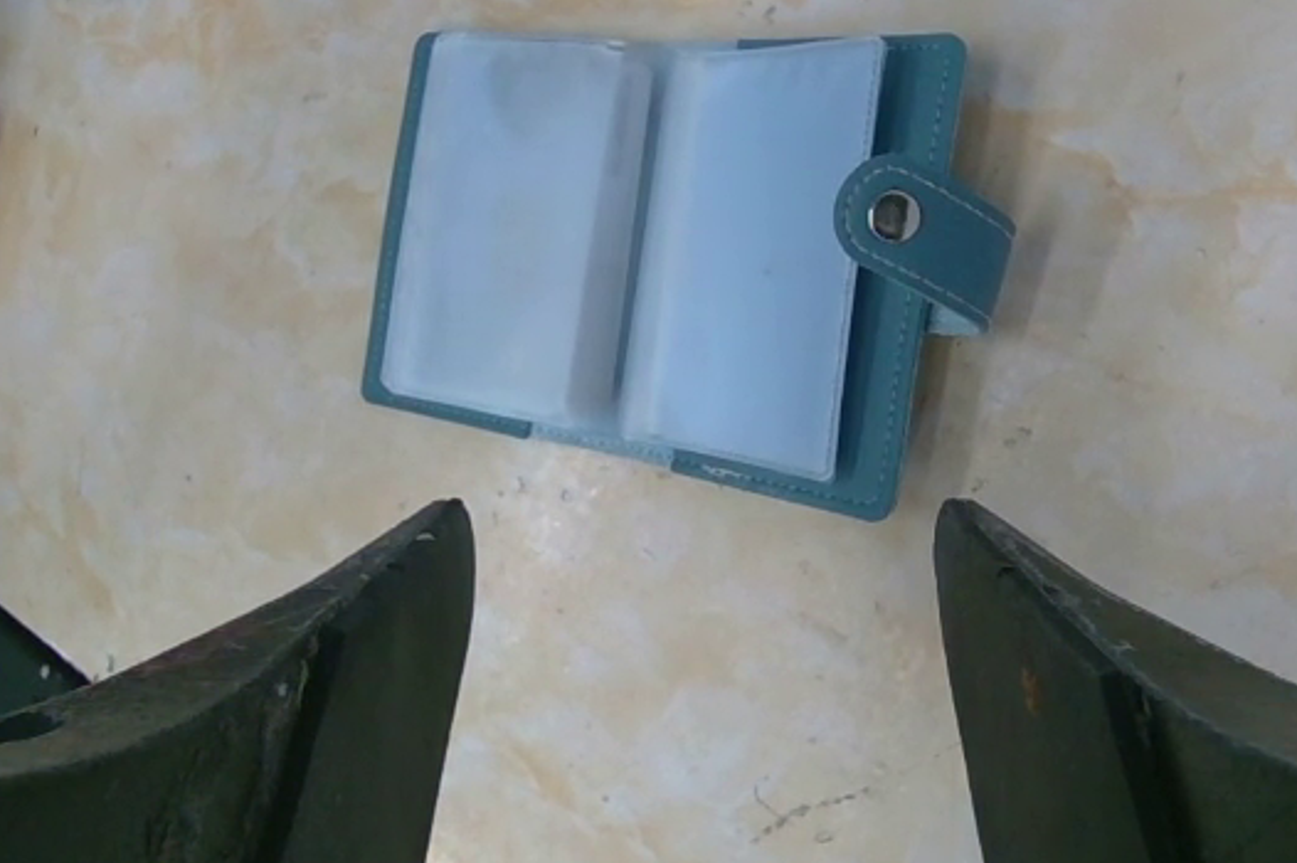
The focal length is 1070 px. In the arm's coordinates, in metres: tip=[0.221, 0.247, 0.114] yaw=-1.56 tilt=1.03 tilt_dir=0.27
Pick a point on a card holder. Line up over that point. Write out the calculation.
Card holder: at (684, 225)
Where the gripper would land: (868, 511)
Offset right in the picture ≈ -0.044 m
Offset up in the picture ≈ 0.066 m
Picture right, in the arm's axes = (cos(yaw), sin(yaw)) = (cos(-1.56), sin(-1.56)) = (0.011, -1.000)
Picture up, in the arm's axes = (-sin(yaw), cos(yaw)) = (1.000, 0.011)
Move = offset right × picture right + offset up × picture up = -0.044 × (0.011, -1.000) + 0.066 × (1.000, 0.011) = (0.066, 0.045) m
Goal = tip + move = (0.221, 0.247) + (0.066, 0.045) = (0.287, 0.292) m
Distance to move = √(0.066² + 0.045²) = 0.080 m
Lined up already (within 0.02 m)? 0.080 ≥ 0.02, so no
